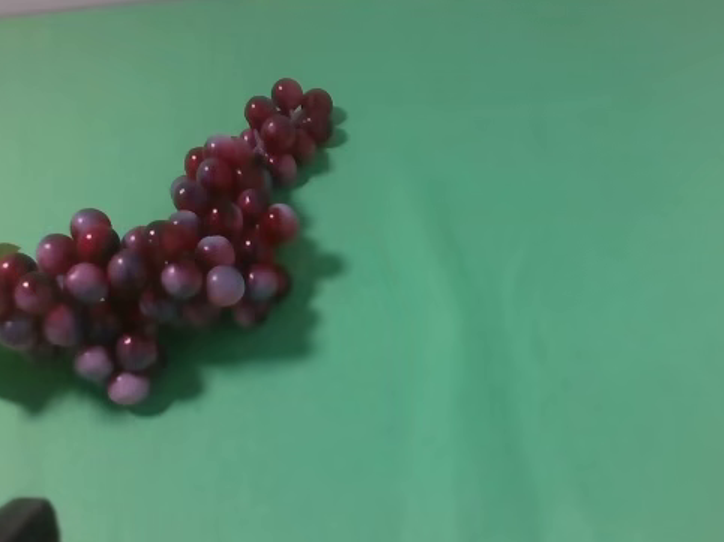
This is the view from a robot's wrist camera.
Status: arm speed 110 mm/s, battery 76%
- depth from camera for the grapes at <173, 259>
Give it in meters.
= 0.411
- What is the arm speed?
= 110 mm/s
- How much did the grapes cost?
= Can't tell from the photo
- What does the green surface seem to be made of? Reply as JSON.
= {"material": "fabric"}
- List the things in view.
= Red grapes, green cloth, dark object at the corner
- Checking: how far is the surface at <613, 515> from my camera right now? Give it in meters.
= 0.361
- Give me the range from the camera to the surface at <270, 422>. Give it in meters.
= 0.410
- From the camera's point of view, which is nearer: the surface at <303, 291> or the surface at <123, 530>?
= surface at <123, 530>
